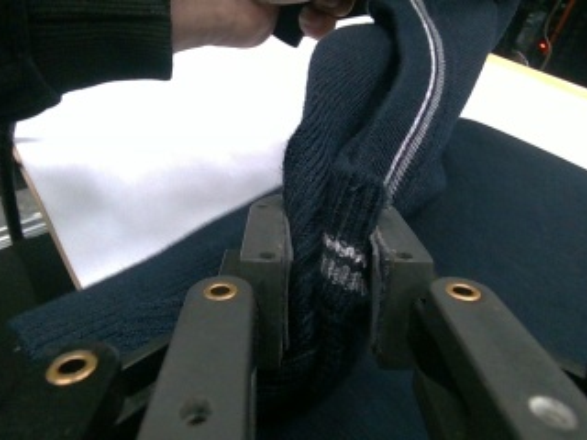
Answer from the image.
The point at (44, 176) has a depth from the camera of 26 cm.
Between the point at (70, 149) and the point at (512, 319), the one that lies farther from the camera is the point at (70, 149).
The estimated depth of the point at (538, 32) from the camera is 169 cm.
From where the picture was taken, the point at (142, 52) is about 17 cm away.
